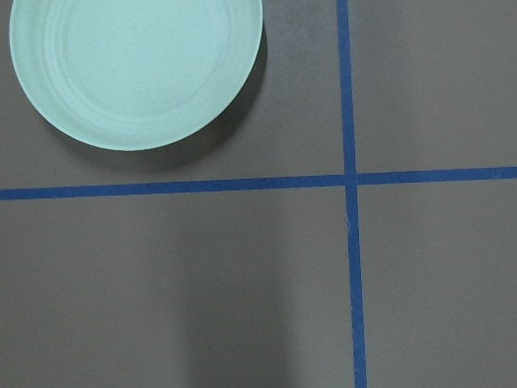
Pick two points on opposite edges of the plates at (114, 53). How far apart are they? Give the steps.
Real size: about 22.4 cm
Edge pixels: (11, 53), (258, 53)
Apparent size = 258 - 11 = 247 px
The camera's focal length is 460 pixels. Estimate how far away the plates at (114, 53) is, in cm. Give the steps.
Distance from the camera = focal length * real size / apparent size = 460 * 22.4 / 247 = 41.7 cm
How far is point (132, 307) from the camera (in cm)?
40.8
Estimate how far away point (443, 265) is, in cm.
38.8
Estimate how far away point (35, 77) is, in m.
0.41
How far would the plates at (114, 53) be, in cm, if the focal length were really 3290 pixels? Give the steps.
Distance from the camera = focal length * real size / apparent size = 3290 * 22.4 / 247 = 298.4 cm
